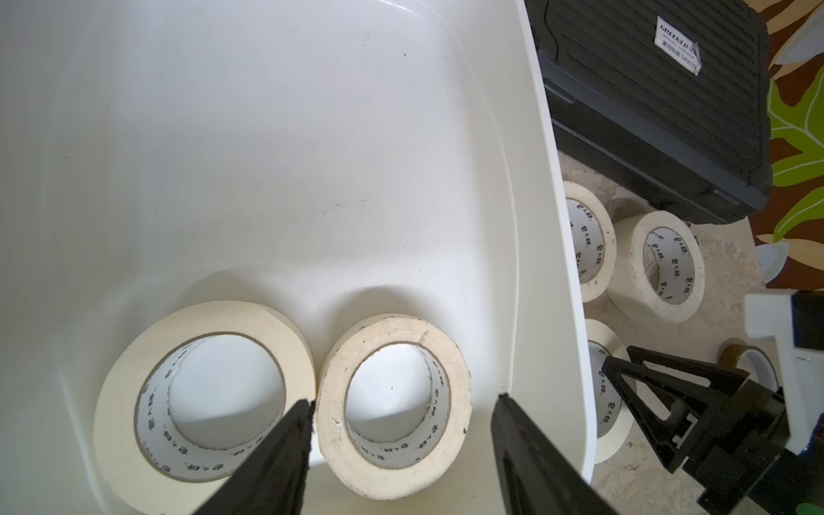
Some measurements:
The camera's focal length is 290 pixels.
Operator: Could you tell me how far to the left or right the clean roll at (204, 319) is from the fingers? Report lengths in inches. Use a full sentence.
Robot: The lateral move that lines the hand up with the clean roll at (204, 319) is 5.1 inches left.
Operator: Could you tell me how far to the left or right the grubbier roll at (394, 329) is from the fingers? Report lengths in inches. Use a full sentence.
Robot: The lateral move that lines the hand up with the grubbier roll at (394, 329) is 0.4 inches left.
Operator: Ignoring left-right and up-down, how far ahead of the fingers along the gripper's axis is the grubbier roll at (394, 329)? Report lengths in inches. Use a full sentence.
Robot: In the pointing direction, the distance still to close between the jaws and the grubbier roll at (394, 329) is 4.2 inches.
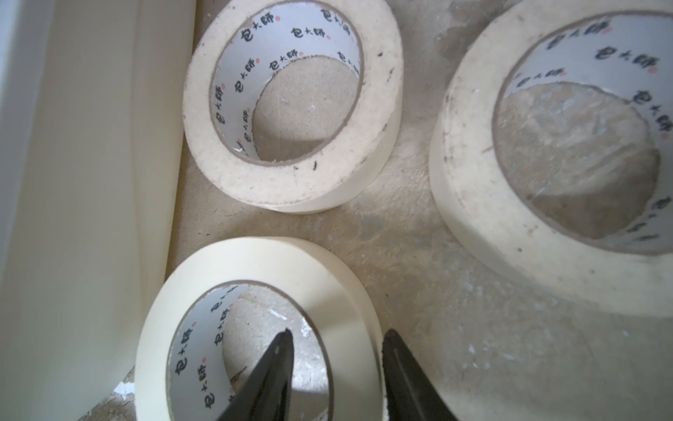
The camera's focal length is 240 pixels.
Operator: Could you tell me how far to the left or right the worktop roll at (255, 260) is from the fingers? Report lengths in inches. Use a full sentence.
Robot: The lateral move that lines the hand up with the worktop roll at (255, 260) is 1.4 inches left.
Operator: Could you tell me how far to the left or right the art tape at (292, 182) is from the fingers? Report lengths in inches. Use a full sentence.
Robot: The lateral move that lines the hand up with the art tape at (292, 182) is 0.8 inches left.
Operator: Ignoring left-right and up-down, how far ahead of the fingers along the gripper's axis is the art tape at (292, 182)? Report lengths in inches. Use a full sentence.
Robot: In the pointing direction, the distance still to close between the jaws and the art tape at (292, 182) is 1.5 inches.
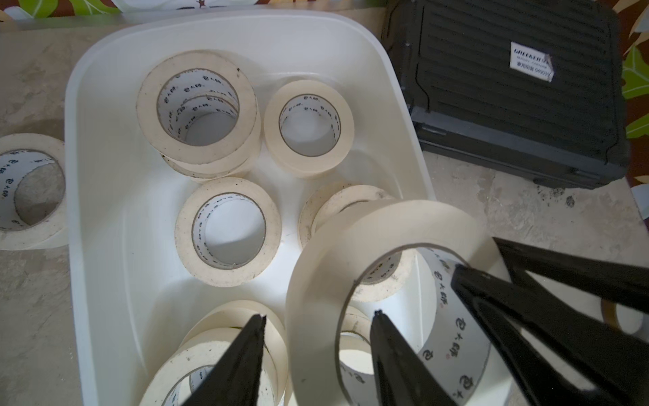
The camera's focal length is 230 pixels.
Operator: Could you tell me how far to the left or right the black case at (508, 105) is from the fingers? Report lengths in inches. Use a full sentence.
Robot: The lateral move that lines the hand up with the black case at (508, 105) is 9.6 inches right.
Operator: Could you tell me how far to the left or right the storage box at (102, 217) is from the fingers? Report lengths in inches. Use a full sentence.
Robot: The lateral move that lines the hand up with the storage box at (102, 217) is 7.9 inches left.
Operator: Ignoring left-right and up-down, how far ahead of the fingers along the gripper's axis is the storage box at (102, 217)? Report lengths in inches. Use a full sentence.
Robot: In the pointing direction, the distance still to close between the jaws and the storage box at (102, 217) is 4.6 inches.
